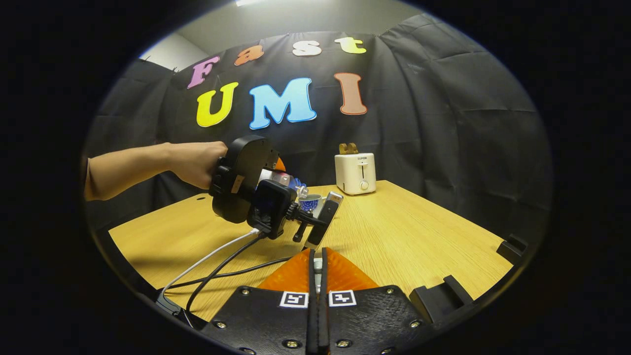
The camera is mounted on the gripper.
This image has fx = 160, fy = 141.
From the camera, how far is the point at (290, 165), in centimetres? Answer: The depth is 77.0 centimetres.
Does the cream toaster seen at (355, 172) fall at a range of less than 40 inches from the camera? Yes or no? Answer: yes
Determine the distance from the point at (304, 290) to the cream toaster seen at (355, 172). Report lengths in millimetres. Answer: That's roughly 498 millimetres.
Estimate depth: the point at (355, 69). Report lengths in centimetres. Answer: It's roughly 67.8 centimetres from the lens.
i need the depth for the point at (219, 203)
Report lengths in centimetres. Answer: The point at (219, 203) sits about 15.7 centimetres away.
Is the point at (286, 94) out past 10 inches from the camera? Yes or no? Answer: yes
